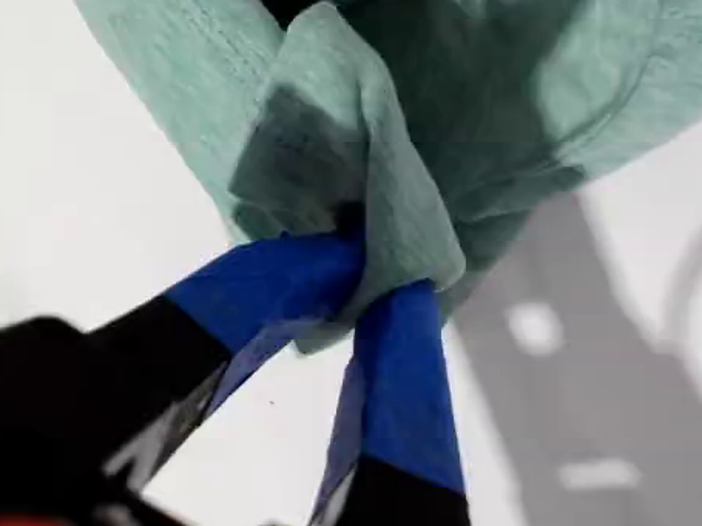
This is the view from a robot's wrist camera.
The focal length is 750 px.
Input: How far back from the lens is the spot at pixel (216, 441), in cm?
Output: I'd estimate 29.3 centimetres.
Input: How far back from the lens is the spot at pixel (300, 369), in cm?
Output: I'd estimate 25.9 centimetres.
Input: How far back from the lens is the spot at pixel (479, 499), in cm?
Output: I'd estimate 24.1 centimetres.
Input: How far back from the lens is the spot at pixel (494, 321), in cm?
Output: I'd estimate 21.6 centimetres.
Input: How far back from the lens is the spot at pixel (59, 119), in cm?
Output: I'd estimate 27.4 centimetres.
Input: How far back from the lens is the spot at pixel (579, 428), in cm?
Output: I'd estimate 21.5 centimetres.
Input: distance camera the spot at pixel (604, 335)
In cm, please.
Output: Approximately 20.2 centimetres.
